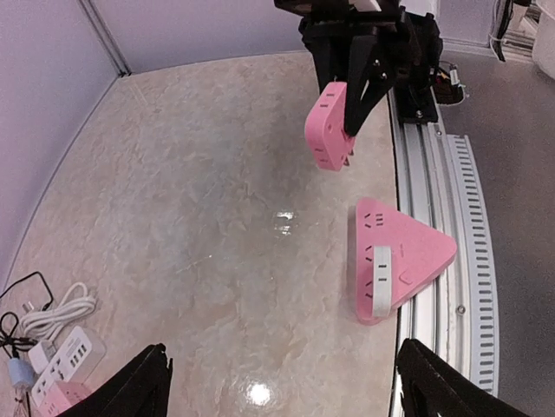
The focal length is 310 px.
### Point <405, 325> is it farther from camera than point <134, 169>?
No

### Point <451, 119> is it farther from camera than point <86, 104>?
No

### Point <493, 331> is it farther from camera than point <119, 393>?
Yes

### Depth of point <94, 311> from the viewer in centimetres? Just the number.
38.4

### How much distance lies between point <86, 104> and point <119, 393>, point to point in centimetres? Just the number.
84.9

